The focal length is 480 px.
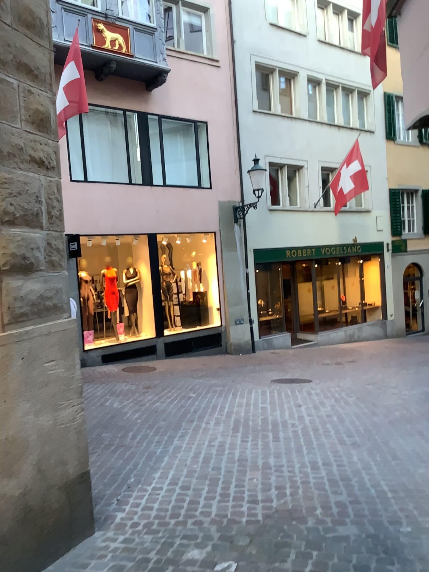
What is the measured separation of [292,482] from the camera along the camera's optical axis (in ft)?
12.1

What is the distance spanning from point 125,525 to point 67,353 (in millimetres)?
1234

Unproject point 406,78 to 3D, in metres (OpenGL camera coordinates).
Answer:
(1.44, 1.50, -3.55)

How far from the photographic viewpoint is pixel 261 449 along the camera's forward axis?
174 inches

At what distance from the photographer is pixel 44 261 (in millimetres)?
2760

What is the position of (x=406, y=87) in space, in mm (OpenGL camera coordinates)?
(1442, 1438, -3568)

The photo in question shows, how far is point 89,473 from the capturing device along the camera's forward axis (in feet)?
13.2

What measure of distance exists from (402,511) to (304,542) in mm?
839

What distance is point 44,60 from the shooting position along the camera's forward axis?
2.85 meters

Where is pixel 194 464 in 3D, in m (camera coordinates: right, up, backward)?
(-0.16, -1.59, -4.10)

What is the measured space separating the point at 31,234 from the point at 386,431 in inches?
154

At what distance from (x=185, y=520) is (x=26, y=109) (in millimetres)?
2728

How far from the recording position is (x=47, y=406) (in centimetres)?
272

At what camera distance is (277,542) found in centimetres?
281

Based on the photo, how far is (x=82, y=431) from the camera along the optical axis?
3.06 meters

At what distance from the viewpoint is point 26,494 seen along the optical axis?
2529 mm
